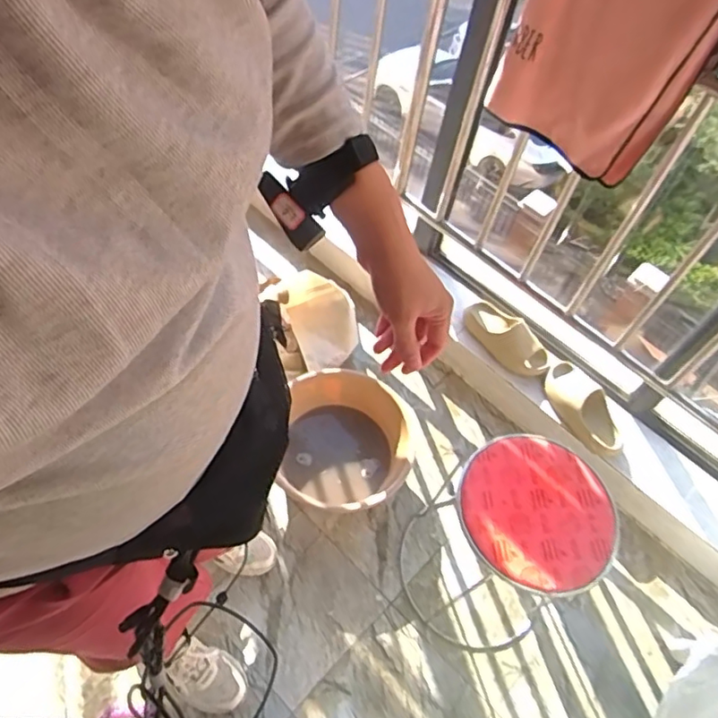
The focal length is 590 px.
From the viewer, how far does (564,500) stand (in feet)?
3.408

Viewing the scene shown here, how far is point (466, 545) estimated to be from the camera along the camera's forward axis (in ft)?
4.545

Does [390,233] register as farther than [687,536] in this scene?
No

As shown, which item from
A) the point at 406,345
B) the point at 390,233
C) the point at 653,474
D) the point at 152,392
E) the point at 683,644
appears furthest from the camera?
the point at 653,474

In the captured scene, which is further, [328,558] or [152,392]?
[328,558]

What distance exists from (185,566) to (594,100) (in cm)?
99.9

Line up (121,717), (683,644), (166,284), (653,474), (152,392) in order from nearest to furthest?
(166,284), (152,392), (121,717), (683,644), (653,474)

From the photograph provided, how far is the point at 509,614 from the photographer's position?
51.21 inches

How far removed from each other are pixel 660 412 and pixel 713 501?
0.254 metres

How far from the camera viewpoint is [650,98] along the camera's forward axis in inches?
38.93

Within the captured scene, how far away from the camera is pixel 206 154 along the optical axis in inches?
8.81

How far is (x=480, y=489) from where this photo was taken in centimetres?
103.6

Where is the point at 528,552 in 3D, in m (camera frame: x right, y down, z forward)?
(0.281, 0.320, 0.974)

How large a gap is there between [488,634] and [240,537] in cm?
100.4

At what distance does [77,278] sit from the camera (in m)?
0.190

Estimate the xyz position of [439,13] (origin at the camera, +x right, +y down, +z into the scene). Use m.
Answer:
(0.166, -0.717, 1.225)

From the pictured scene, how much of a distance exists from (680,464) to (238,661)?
109.8cm

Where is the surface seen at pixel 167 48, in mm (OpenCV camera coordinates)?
(-65, -105, 200)

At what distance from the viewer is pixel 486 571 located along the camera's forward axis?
1352mm

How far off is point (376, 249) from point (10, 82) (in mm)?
333

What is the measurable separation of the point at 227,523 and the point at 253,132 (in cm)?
32.6

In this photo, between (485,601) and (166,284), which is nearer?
(166,284)

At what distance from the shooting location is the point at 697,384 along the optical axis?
1.870 metres
